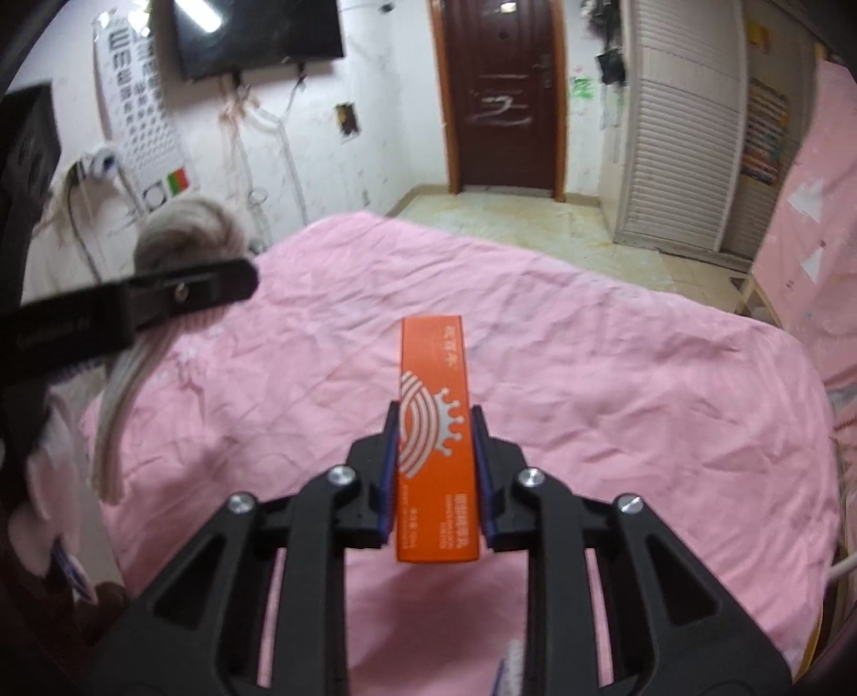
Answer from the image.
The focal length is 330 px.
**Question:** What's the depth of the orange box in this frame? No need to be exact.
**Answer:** 0.09 m

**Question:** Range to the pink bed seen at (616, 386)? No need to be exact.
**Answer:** 0.17 m

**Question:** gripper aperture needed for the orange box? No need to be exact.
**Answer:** 0.02 m

